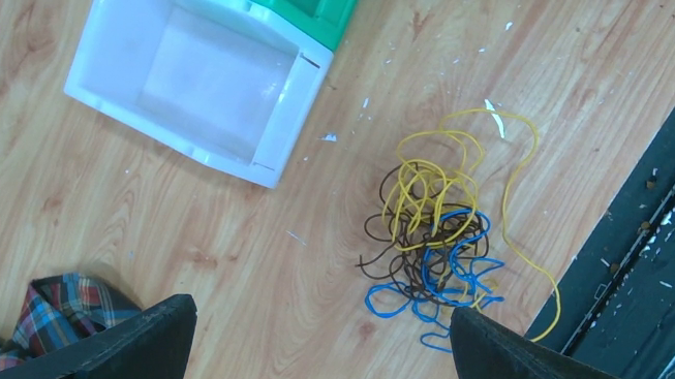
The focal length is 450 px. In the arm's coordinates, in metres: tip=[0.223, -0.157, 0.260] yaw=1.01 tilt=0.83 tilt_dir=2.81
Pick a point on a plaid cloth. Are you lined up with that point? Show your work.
Plaid cloth: pixel (72, 305)
Where the gripper would land if lowered vertically: (395, 254)
Error right in the picture: about -0.307 m
Error up in the picture: about -0.058 m
Picture right, in the arm's axes = (cos(yaw), sin(yaw)) = (cos(1.01), sin(1.01)) = (0.532, 0.847)
Picture up, in the arm's axes = (-sin(yaw), cos(yaw)) = (-0.847, 0.532)
Move = error right * picture right + error up * picture up = -0.307 * (0.532, 0.847) + (-0.058) * (-0.847, 0.532) = (-0.114, -0.291) m
New position = tip + move = (0.223, -0.157) + (-0.114, -0.291) = (0.109, -0.448) m
Distance to move = sqrt((-0.114)^2 + (-0.291)^2) = 0.313 m
Lined up (within 0.02 m)? 0.313 >= 0.02, so no
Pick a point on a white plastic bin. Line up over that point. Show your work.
White plastic bin: pixel (201, 69)
Where the gripper would land if lowered vertically: (395, 254)
Error right in the picture: about -0.180 m
Error up in the picture: about 0.167 m
Picture right, in the arm's axes = (cos(yaw), sin(yaw)) = (cos(1.01), sin(1.01)) = (0.532, 0.847)
Picture up, in the arm's axes = (-sin(yaw), cos(yaw)) = (-0.847, 0.532)
Move = error right * picture right + error up * picture up = -0.180 * (0.532, 0.847) + 0.167 * (-0.847, 0.532) = (-0.237, -0.064) m
New position = tip + move = (0.223, -0.157) + (-0.237, -0.064) = (-0.014, -0.221) m
Distance to move = sqrt((-0.237)^2 + (-0.064)^2) = 0.245 m
Lined up already (within 0.02 m)? 0.245 >= 0.02, so no
